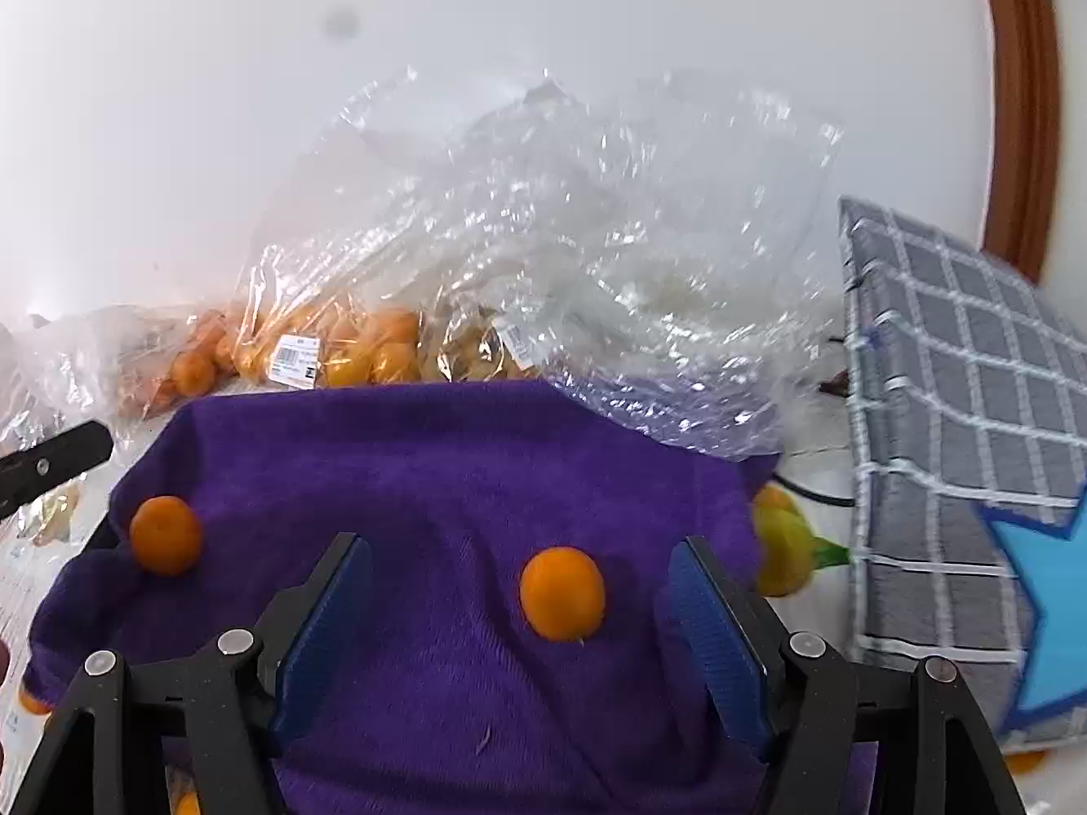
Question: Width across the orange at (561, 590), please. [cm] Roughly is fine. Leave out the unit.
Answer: 3

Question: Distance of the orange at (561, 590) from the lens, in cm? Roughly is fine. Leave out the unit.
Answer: 17

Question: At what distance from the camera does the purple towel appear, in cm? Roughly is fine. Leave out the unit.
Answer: 15

